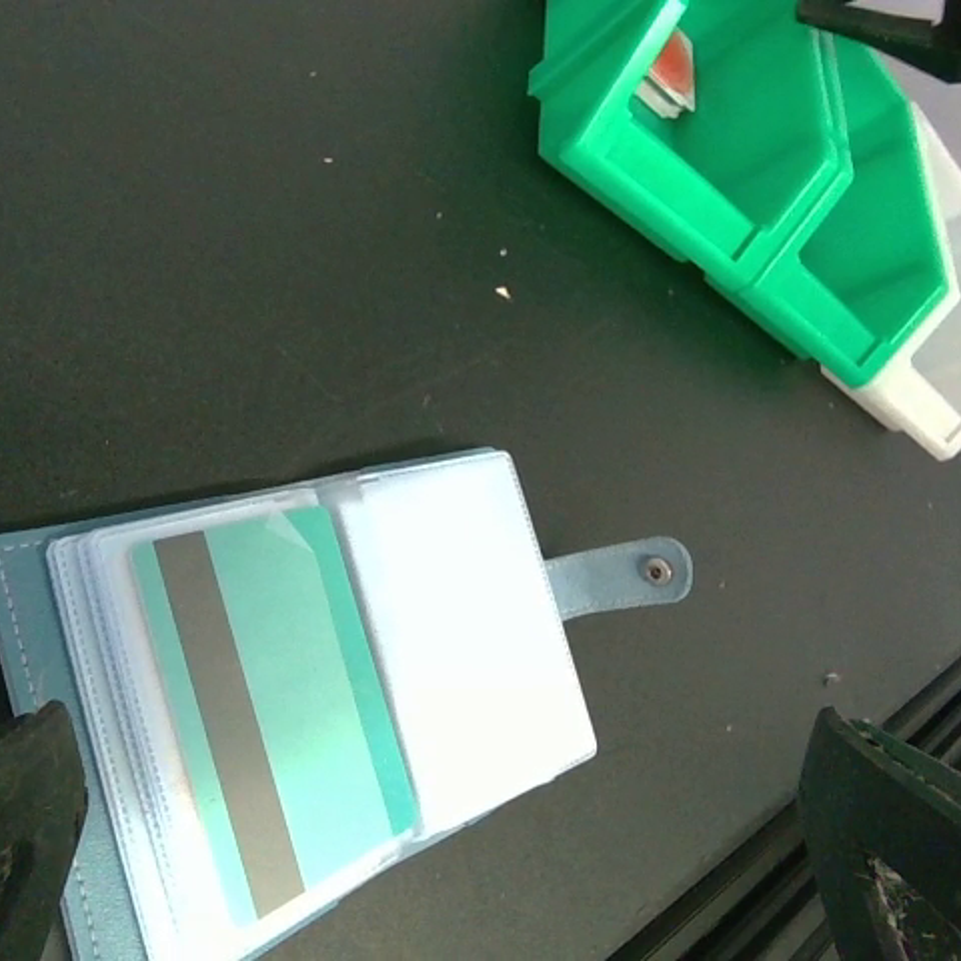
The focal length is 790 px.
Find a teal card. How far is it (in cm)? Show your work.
Position in the image: (265, 659)
Endpoints: (227, 525), (327, 877)
Size in the image = √((327 - 227)² + (877 - 525)²) = 366 px
Physical size ≈ 8.5 cm
Depth = focal length · physical size / size in the image = 790 · 8.5 / 366 = 18.3 cm
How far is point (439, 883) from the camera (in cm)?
21.4
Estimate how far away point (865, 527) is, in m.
0.46
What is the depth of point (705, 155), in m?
0.39
